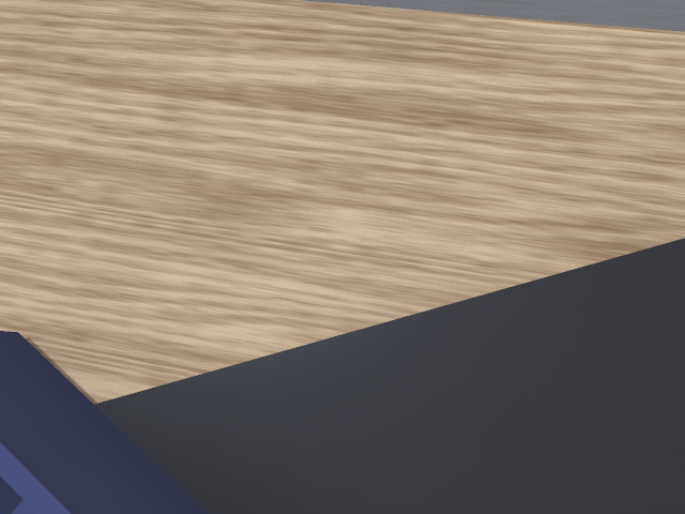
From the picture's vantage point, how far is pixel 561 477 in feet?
0.641

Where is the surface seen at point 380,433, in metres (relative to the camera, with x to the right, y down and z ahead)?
(0.011, 0.050, 0.208)

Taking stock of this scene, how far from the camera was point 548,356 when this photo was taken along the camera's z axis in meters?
0.201

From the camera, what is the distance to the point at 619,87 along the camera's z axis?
0.210 meters

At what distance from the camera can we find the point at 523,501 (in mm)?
197

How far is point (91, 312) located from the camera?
0.237 meters

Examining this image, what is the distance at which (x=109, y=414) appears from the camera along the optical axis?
227 millimetres

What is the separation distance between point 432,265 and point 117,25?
0.135 metres

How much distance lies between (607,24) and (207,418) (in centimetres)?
61.1

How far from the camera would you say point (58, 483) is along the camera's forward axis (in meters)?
0.177

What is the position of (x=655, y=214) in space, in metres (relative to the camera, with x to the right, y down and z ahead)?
(0.088, -0.012, 0.203)

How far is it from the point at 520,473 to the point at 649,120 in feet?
0.349

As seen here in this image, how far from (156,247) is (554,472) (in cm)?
13.7

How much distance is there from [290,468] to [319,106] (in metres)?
0.110

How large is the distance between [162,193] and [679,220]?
156 millimetres

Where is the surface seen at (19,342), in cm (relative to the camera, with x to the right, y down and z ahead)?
(-10.0, 2.6, 23.2)

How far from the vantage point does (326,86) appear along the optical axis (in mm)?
231

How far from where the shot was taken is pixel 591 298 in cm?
20.1
